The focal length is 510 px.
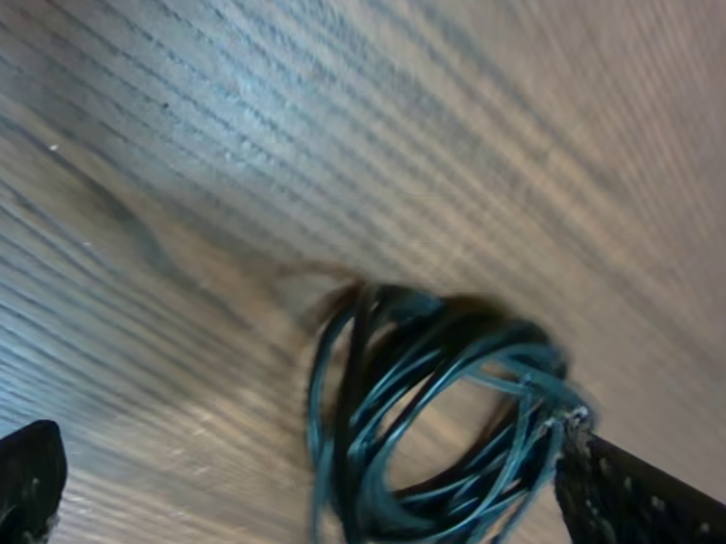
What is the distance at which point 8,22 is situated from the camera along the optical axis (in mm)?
110

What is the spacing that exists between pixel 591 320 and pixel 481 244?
8.3cm

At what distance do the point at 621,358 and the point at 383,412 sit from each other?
15.0 centimetres

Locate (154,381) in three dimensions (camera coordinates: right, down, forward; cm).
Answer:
(-6.7, 3.5, 15.6)

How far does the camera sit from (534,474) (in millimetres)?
243

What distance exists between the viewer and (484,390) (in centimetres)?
22.7

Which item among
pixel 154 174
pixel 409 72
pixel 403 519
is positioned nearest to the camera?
pixel 154 174

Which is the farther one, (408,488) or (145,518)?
(408,488)

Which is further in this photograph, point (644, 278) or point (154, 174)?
point (644, 278)

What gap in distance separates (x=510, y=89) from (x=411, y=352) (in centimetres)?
9.8

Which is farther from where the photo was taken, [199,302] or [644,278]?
[644,278]

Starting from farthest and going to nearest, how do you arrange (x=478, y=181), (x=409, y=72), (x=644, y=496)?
(x=478, y=181) → (x=409, y=72) → (x=644, y=496)

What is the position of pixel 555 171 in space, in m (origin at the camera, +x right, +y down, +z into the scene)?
(0.074, -0.039, 0.203)

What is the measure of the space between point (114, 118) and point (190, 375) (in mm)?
82

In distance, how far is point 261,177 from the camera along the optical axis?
15.0 centimetres

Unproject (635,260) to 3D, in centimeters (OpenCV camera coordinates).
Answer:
(12.5, -0.5, 24.4)

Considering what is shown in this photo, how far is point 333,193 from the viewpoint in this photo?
0.163 m

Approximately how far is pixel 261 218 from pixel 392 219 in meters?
0.047

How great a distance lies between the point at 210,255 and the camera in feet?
0.495

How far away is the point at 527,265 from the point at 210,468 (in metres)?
0.147

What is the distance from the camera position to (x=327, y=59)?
148mm

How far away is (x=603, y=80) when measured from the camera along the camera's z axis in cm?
19.9

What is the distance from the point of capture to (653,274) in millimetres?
254
